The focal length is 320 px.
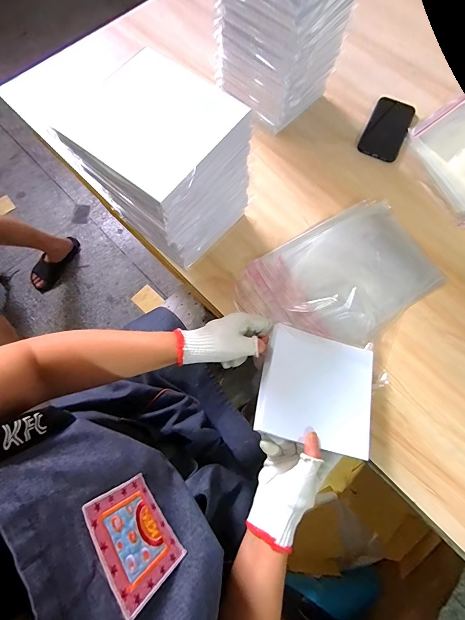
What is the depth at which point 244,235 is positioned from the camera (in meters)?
0.561

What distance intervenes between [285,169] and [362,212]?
16.4 centimetres

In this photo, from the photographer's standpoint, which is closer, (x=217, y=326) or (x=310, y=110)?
(x=217, y=326)

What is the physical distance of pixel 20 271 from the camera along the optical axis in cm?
138.1

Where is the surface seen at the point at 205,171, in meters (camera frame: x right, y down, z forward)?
(-0.029, -0.149, 0.343)

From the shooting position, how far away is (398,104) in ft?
2.134

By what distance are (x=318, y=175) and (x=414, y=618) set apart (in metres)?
0.954

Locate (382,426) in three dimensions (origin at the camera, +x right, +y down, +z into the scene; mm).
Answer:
(221, 172, 471)

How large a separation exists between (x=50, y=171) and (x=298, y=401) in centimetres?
172.1

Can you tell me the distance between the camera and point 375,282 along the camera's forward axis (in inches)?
21.36

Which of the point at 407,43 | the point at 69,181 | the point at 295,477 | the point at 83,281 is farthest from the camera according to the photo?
the point at 69,181

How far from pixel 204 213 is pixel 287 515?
386mm

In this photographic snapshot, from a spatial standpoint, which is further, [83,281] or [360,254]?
[83,281]

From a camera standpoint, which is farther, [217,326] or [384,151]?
[384,151]

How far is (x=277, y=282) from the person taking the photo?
531 millimetres

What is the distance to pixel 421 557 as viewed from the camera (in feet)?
2.567

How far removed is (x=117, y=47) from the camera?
725 mm

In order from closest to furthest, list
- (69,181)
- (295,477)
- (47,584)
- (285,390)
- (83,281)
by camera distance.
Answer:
(47,584)
(295,477)
(285,390)
(83,281)
(69,181)

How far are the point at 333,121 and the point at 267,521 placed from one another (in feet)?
2.287

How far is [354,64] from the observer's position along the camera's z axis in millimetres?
680

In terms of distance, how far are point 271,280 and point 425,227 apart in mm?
303

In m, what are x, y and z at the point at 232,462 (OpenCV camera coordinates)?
(0.000, 0.241, 0.505)

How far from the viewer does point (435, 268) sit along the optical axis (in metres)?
0.551
